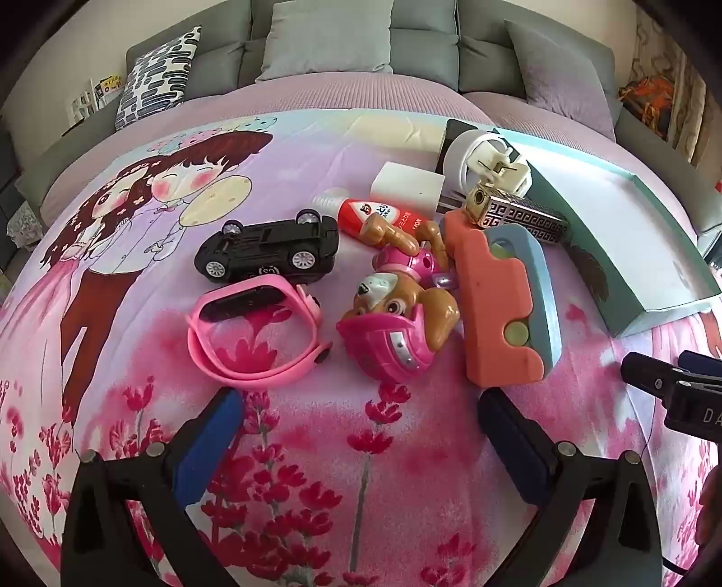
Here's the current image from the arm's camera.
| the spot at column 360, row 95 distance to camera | 39 cm |
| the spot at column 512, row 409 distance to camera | 8 cm |
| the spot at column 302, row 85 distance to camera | 46 cm |
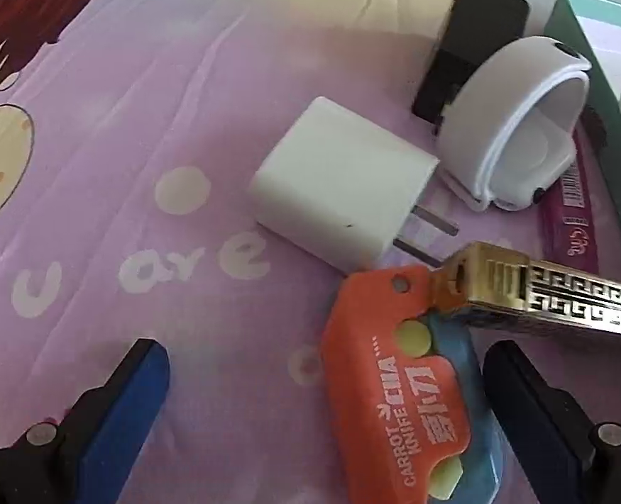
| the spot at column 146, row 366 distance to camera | 10 cm |
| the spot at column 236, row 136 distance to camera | 15 cm |
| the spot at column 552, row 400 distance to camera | 8 cm |
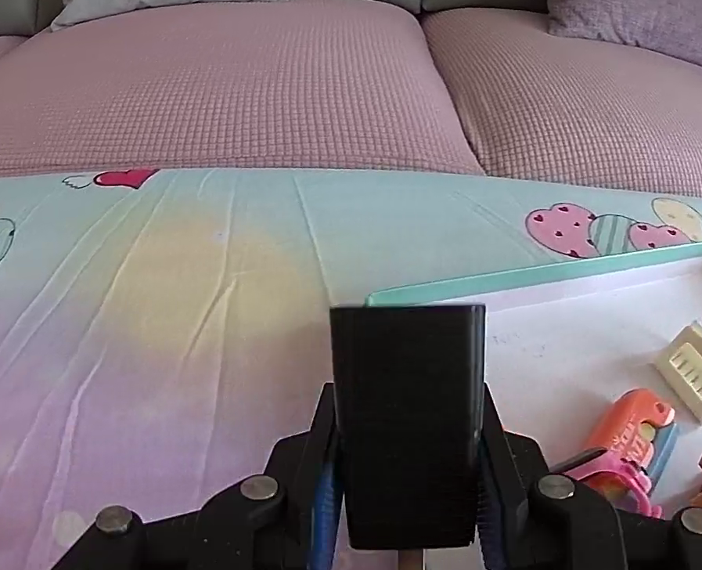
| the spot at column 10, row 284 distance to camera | 26 cm |
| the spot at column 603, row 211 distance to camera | 33 cm |
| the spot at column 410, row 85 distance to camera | 48 cm |
